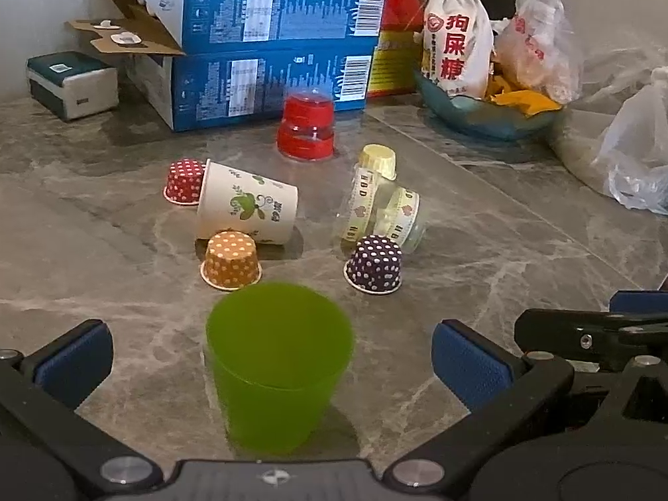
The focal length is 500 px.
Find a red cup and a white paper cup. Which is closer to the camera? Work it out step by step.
Red cup: pixel (305, 125), depth ≈ 54.0 cm
White paper cup: pixel (247, 210), depth ≈ 38.6 cm
Comparison: 38.6 < 54.0
Closer to the camera: white paper cup
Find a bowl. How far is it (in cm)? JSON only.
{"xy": [486, 114], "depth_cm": 60.9}
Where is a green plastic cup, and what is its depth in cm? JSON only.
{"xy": [276, 364], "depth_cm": 25.0}
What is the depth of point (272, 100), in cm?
63.6
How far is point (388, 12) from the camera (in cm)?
70.0
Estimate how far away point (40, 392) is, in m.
0.077
